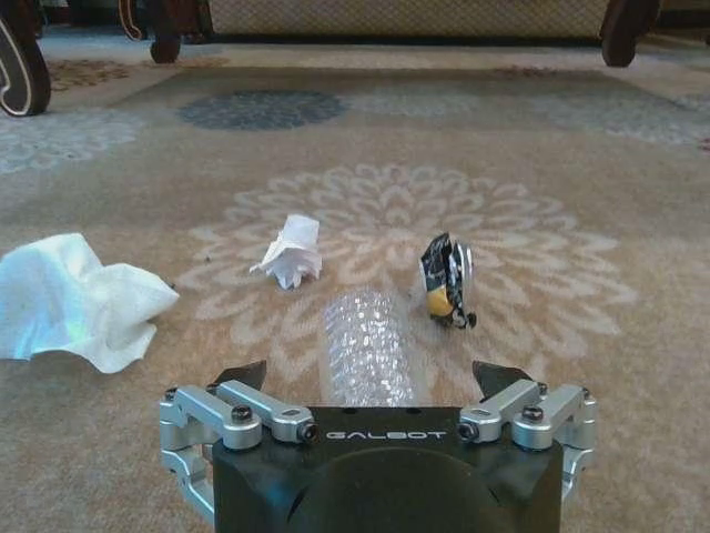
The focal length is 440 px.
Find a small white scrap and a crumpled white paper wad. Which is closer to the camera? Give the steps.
Small white scrap: pixel (290, 252), depth ≈ 38.3 cm
Crumpled white paper wad: pixel (72, 301), depth ≈ 30.2 cm
Depths: 30.2 < 38.3
Closer to the camera: crumpled white paper wad
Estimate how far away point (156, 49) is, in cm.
146.9
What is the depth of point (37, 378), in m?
0.309
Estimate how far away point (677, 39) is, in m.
2.054
